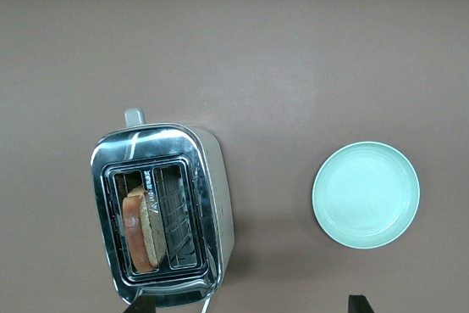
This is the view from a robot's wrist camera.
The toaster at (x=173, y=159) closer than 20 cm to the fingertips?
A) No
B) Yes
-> A
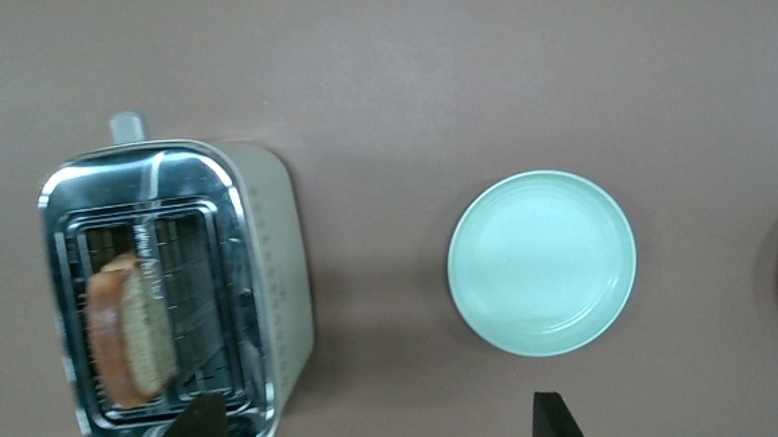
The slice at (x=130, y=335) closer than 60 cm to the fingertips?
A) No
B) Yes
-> B
